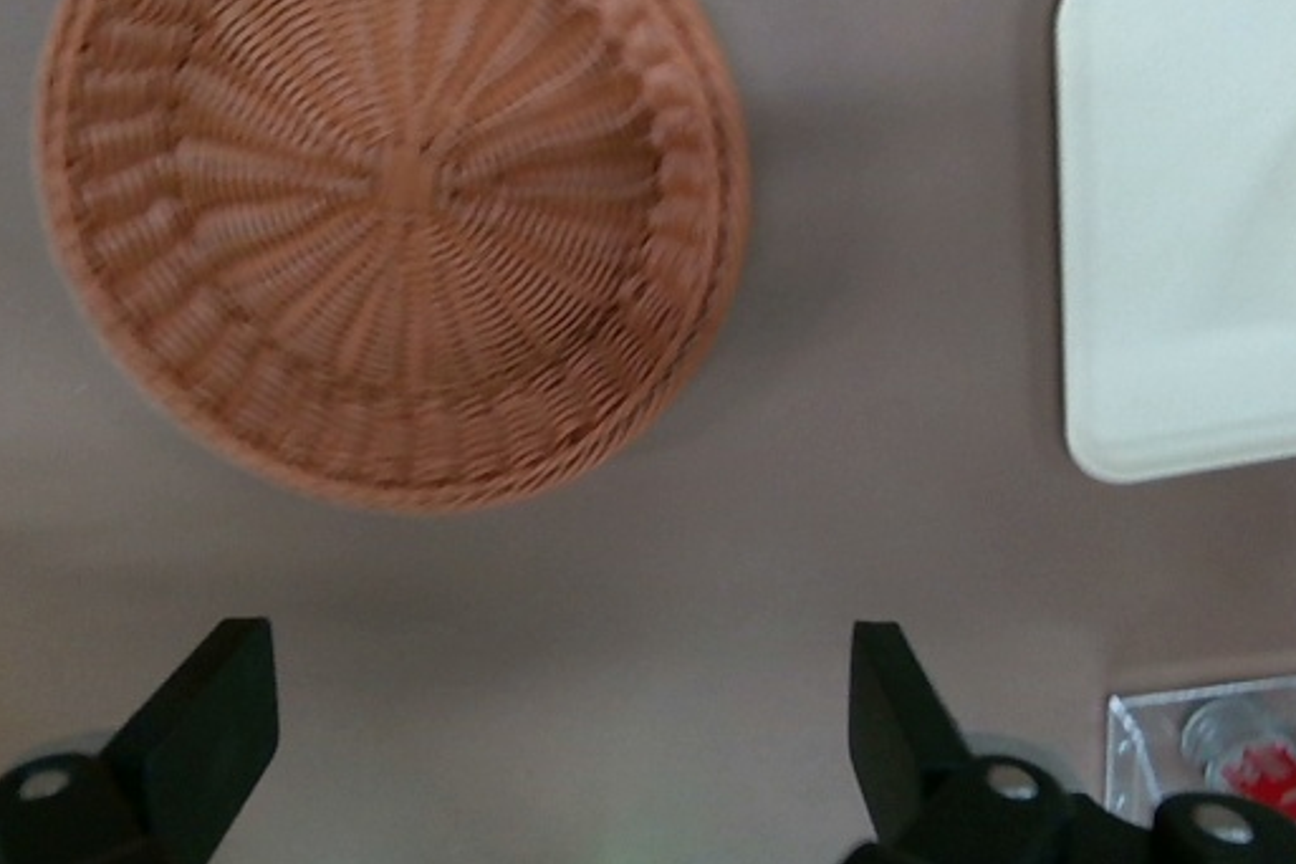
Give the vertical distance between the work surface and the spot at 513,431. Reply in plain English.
It's 34 mm up.
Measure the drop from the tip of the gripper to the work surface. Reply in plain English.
The tips are 318 mm up.
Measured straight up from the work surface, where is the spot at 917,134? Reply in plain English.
Its height is 0 mm.
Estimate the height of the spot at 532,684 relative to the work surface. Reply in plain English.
Its height is 0 mm.
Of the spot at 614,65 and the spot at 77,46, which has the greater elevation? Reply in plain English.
It's the spot at 77,46.
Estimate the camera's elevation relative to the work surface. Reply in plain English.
The camera is at 453 mm.
